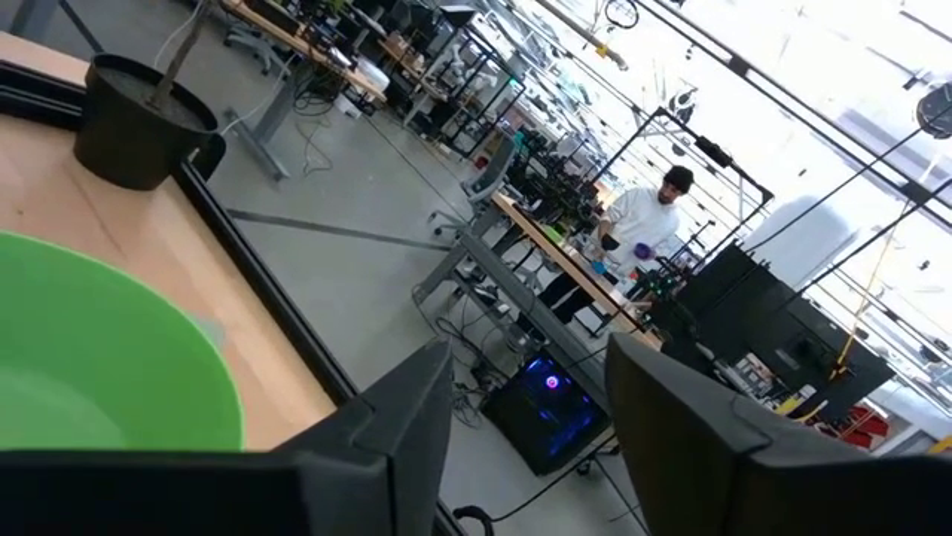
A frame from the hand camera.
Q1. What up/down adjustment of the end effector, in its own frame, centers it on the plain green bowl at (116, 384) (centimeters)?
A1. 4.1 centimeters down

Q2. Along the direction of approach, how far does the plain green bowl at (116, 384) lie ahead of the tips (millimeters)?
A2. approximately 46 millimeters

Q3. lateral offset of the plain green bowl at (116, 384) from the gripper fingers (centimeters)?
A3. 13.9 centimeters to the left

